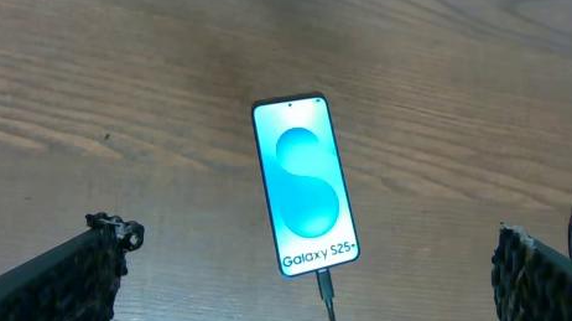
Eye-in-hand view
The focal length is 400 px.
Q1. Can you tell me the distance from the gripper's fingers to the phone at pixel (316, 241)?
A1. Roughly 11.1 inches.

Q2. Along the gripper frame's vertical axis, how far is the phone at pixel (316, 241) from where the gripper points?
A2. 7.6 inches down.

